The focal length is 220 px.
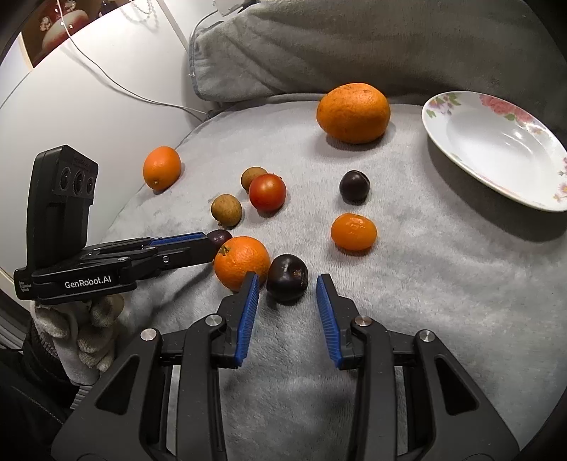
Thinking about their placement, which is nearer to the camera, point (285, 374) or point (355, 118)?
point (285, 374)

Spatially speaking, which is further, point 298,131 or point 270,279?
point 298,131

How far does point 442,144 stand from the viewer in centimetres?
12.6

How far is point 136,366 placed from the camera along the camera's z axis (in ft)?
0.160

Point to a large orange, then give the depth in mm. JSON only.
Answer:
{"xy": [353, 112], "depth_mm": 167}

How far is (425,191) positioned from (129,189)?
1.565 ft

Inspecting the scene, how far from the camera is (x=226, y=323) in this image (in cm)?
7.7

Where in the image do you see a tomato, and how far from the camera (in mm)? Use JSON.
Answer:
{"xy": [268, 191], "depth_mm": 170}

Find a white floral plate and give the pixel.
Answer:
(496,149)

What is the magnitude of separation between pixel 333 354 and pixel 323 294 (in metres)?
0.034

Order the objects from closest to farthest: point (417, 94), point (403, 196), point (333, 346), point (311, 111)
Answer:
point (333, 346)
point (403, 196)
point (417, 94)
point (311, 111)

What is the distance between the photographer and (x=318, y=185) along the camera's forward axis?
18.5cm

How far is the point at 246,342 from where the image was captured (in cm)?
7.5

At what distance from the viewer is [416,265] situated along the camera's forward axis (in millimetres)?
113

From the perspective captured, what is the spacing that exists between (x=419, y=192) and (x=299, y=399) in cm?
15.9

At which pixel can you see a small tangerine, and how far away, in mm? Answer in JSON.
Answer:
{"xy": [353, 232], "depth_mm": 126}

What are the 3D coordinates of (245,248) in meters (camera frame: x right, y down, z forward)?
(-0.025, 0.015, 0.132)

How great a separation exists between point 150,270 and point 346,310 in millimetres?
117

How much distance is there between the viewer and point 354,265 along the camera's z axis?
0.129 m

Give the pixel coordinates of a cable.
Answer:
[108,77]

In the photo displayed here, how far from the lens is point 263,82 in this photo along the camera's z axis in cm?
33.3

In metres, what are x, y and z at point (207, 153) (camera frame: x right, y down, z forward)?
(-0.125, -0.114, 0.321)

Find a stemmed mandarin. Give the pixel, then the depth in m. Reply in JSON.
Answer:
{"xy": [242, 262], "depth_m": 0.127}
